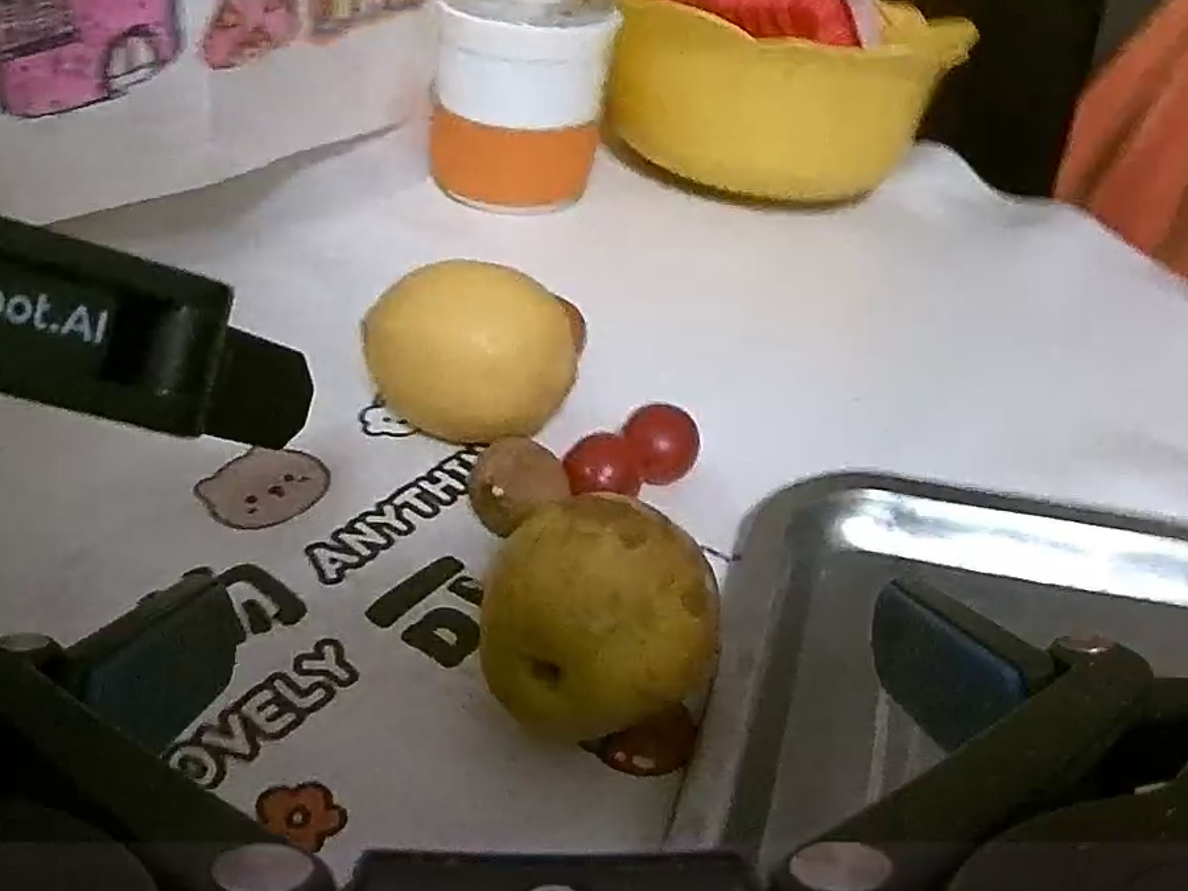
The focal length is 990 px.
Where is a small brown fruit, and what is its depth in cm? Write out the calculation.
Position in the image: (516, 477)
Opposite edges: (473, 508), (553, 455)
Size in pixels = √((553 − 473)² + (508 − 455)²) = 96 px
True size ≈ 2.6 cm
Depth = focal length × true size ÷ size in pixels = 990 × 2.6 ÷ 96 = 26.8 cm
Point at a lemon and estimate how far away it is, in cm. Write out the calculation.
Position in the image: (473, 351)
Opposite edges: (364, 351), (578, 351)
Size in pixels = 578 − 364 = 214 px
True size ≈ 6.4 cm
Depth = focal length × true size ÷ size in pixels = 990 × 6.4 ÷ 214 = 29.6 cm
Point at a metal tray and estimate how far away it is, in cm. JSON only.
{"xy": [803, 727], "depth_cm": 21.9}
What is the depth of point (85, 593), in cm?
22.9
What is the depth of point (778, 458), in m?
0.318
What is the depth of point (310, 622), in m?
0.234
